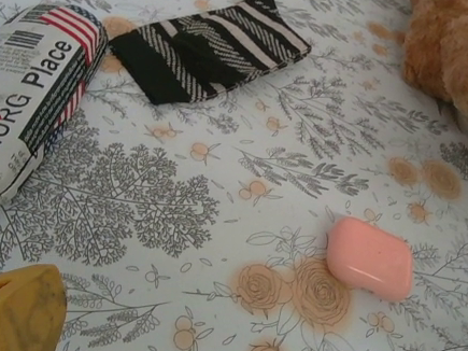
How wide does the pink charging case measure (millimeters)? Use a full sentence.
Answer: The physical width of the pink charging case comes out to 59 mm.
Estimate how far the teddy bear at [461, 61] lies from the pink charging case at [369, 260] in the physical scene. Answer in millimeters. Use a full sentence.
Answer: In the real scene, the pink charging case at [369, 260] and the teddy bear at [461, 61] are separated by 196 mm, point to point.
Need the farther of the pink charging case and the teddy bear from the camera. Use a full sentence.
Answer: Ranking the pink charging case and the teddy bear by depth, the farther comes out as the teddy bear.
